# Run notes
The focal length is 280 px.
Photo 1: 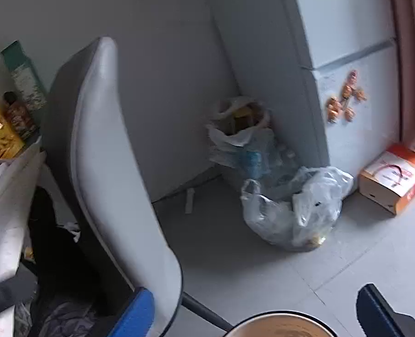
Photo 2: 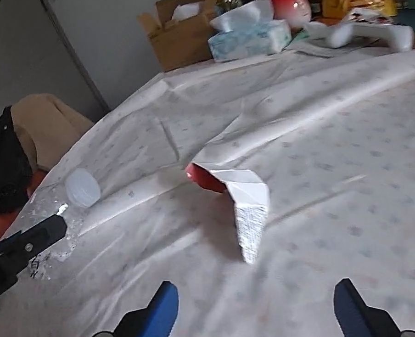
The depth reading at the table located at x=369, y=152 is 22.4 centimetres.
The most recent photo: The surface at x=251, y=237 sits 19.4 centimetres from the camera.
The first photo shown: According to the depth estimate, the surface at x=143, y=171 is 127.3 centimetres from the camera.
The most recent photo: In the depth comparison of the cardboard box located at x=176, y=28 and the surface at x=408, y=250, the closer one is the surface at x=408, y=250.
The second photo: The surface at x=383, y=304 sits 12.9 centimetres from the camera.
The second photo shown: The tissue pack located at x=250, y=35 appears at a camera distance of 47.2 centimetres.
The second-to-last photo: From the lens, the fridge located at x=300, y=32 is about 67.2 centimetres away.
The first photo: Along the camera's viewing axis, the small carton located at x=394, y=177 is 88.0 centimetres out.
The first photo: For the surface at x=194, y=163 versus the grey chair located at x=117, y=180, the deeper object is the surface at x=194, y=163.
